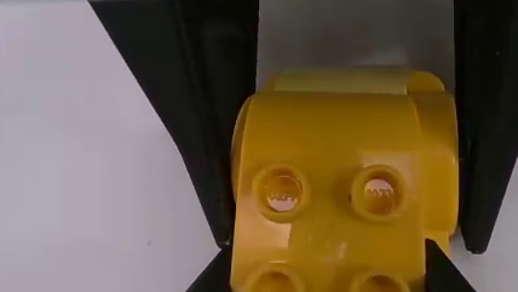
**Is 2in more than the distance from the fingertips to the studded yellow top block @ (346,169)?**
Yes

